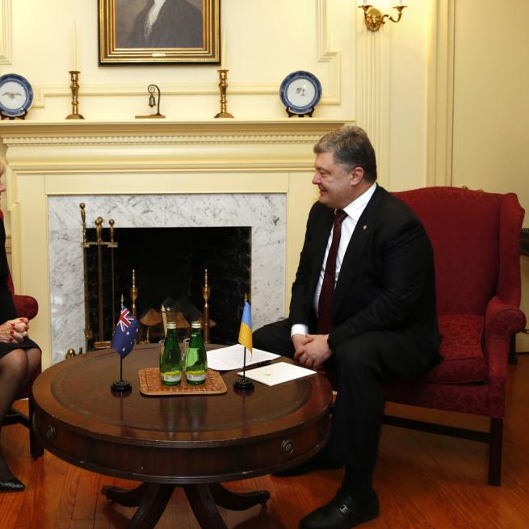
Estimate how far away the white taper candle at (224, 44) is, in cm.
418.0
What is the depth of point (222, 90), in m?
4.129
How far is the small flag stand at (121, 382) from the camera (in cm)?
233.2
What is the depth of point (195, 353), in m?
2.381
